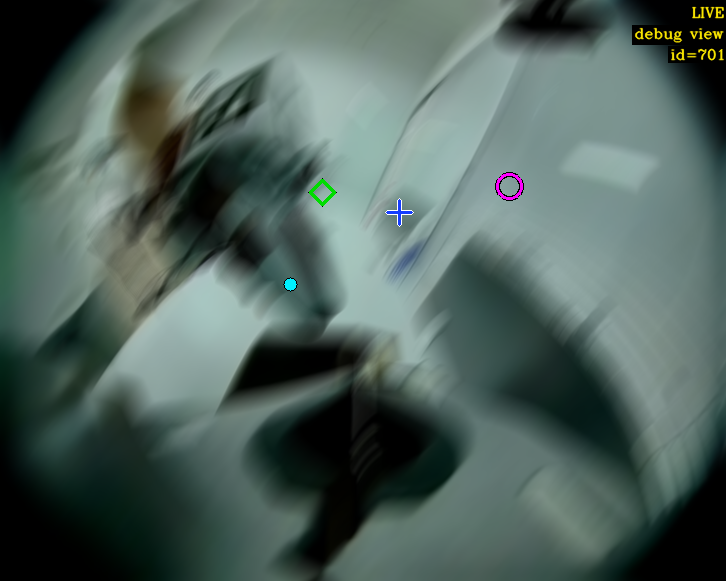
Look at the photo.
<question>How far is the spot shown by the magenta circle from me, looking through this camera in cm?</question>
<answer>About 28.5 centimetres.</answer>
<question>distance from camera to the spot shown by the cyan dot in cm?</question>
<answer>About 10.0 centimetres.</answer>
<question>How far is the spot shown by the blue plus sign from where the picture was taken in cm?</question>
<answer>About 89.7 centimetres.</answer>
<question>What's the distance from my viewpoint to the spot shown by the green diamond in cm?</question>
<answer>About 235.1 centimetres.</answer>
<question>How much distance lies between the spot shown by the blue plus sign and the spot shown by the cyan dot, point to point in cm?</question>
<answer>About 93.9 centimetres.</answer>
